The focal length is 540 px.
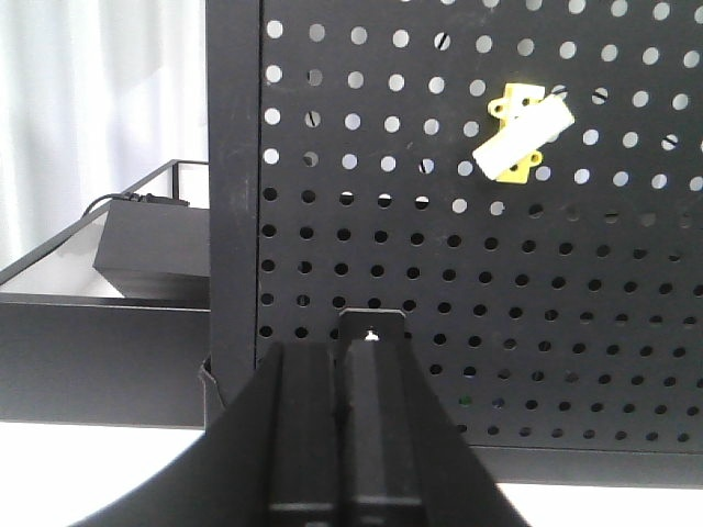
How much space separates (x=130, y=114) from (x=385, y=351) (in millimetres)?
932

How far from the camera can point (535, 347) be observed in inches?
9.78

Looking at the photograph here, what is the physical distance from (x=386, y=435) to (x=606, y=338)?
8.10 inches

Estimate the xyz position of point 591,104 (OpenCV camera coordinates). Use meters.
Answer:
(0.099, -0.053, 0.213)

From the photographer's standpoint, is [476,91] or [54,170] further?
[54,170]

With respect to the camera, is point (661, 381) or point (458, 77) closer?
point (458, 77)

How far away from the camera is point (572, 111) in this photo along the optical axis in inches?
8.43

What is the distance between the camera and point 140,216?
0.966ft

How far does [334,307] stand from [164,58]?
798 millimetres

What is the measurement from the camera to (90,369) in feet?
0.93

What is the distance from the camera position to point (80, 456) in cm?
27.8

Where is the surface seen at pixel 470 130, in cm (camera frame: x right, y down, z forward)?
(5.3, -4.4, 21.7)

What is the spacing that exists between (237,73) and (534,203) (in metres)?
0.13

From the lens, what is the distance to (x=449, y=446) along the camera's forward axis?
7.5cm

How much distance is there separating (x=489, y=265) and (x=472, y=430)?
87 millimetres

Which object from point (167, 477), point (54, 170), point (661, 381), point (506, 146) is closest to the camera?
point (167, 477)

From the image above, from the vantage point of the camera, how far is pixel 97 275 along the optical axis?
358mm

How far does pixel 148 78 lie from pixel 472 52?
32.27 inches

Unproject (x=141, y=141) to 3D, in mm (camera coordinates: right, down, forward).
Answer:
(-342, -171, 940)

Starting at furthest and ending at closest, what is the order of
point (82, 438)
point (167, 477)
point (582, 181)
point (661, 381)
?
1. point (82, 438)
2. point (661, 381)
3. point (582, 181)
4. point (167, 477)

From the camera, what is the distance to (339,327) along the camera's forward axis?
24.0 centimetres

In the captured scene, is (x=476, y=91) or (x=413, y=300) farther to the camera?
(x=413, y=300)

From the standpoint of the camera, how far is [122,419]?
29.4 cm
